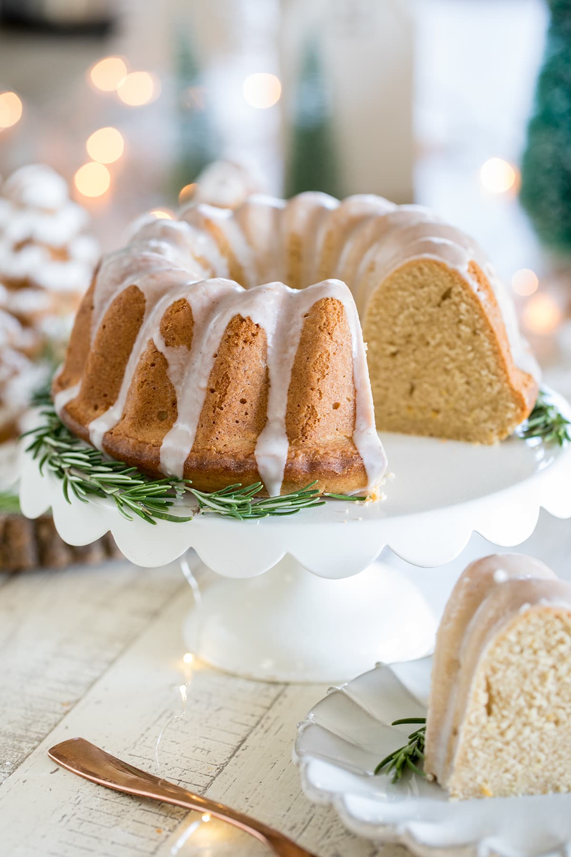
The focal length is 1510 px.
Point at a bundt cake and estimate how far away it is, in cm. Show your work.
Location: (324, 395)
Edge pixels: (68, 357), (516, 326)
Size in the image = √((516 - 68)² + (357 - 326)²) = 449 px
Actual size ≈ 23.3 cm
Depth = focal length × actual size / size in the image = 1510 × 23.3 / 449 = 78.4 cm
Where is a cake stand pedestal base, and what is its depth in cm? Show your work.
Location: (309, 623)
Edge pixels: (184, 628), (434, 618)
Size in the image = √((434 - 184)² + (628 - 618)²) = 250 px
Actual size ≈ 13.6 cm
Depth = focal length × actual size / size in the image = 1510 × 13.6 / 250 = 82.1 cm
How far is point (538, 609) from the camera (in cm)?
63.1
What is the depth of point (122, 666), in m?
0.815
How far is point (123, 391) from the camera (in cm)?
76.2
